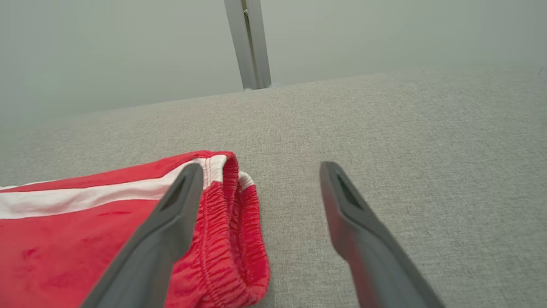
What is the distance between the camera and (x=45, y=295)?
0.17 metres

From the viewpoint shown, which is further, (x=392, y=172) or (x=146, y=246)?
(x=392, y=172)

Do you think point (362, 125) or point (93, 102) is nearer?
point (362, 125)

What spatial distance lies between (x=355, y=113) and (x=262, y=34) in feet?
1.39

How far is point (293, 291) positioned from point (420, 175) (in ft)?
0.47

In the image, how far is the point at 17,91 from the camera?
29.16 inches

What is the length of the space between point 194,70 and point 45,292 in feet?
2.04

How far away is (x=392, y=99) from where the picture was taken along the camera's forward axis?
1.172 ft

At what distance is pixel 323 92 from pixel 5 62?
2.728 ft

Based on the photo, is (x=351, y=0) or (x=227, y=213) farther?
(x=351, y=0)

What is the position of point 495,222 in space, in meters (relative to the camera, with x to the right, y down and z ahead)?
(0.151, 0.047, 0.210)

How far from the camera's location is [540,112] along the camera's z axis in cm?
30.5

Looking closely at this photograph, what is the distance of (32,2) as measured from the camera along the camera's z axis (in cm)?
61.0

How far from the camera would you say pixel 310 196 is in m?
0.25

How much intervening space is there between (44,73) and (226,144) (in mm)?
706

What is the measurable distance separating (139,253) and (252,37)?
26.70 inches

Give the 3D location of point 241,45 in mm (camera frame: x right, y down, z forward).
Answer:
(-75, -257, 687)

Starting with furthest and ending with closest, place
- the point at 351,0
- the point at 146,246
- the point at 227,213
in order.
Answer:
the point at 351,0 > the point at 227,213 > the point at 146,246

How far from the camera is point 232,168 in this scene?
21.4cm

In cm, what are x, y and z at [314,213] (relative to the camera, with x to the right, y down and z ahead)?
(3.1, 4.6, 23.3)

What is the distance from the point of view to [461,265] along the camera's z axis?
7.48 inches

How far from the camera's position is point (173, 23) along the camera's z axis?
2.131 ft

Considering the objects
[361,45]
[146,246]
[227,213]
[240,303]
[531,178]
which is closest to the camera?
[146,246]
